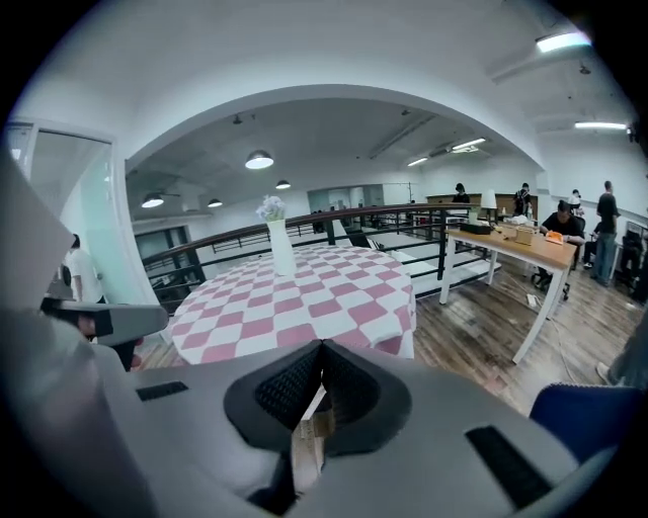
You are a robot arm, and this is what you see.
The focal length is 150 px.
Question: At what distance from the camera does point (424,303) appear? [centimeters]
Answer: Approximately 141.4 cm

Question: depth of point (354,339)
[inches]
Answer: Approximately 11.1 in

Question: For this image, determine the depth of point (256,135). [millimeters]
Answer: Approximately 2789 mm

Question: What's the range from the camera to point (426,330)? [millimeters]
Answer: Approximately 1088 mm

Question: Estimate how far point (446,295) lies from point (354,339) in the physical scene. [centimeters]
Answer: Approximately 155.4 cm

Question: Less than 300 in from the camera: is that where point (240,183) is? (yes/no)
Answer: Yes

